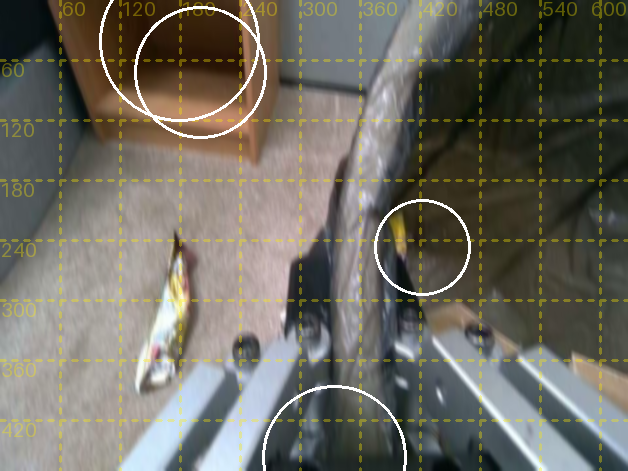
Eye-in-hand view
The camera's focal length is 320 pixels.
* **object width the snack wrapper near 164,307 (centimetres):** 6.0
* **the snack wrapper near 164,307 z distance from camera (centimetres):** 55.0
